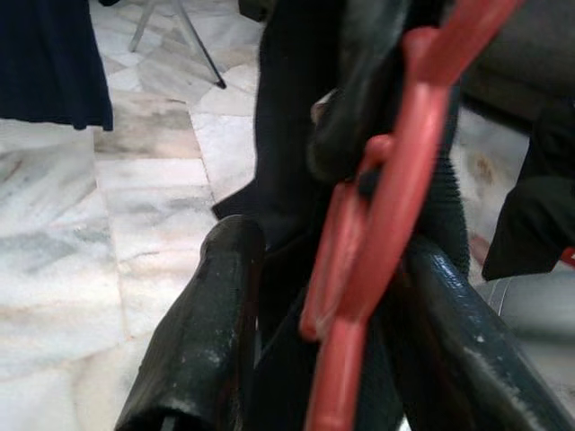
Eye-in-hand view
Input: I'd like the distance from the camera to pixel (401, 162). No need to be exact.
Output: The distance from the camera to pixel (401, 162) is 7cm.
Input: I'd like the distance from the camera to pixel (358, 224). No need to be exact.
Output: The distance from the camera to pixel (358, 224) is 9cm.
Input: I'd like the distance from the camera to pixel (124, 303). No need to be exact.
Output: The distance from the camera to pixel (124, 303) is 84cm.
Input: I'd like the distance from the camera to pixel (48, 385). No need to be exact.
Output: The distance from the camera to pixel (48, 385) is 73cm.
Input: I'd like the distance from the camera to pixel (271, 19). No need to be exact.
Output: The distance from the camera to pixel (271, 19) is 14cm.
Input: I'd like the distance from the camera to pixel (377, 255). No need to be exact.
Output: The distance from the camera to pixel (377, 255) is 7cm.
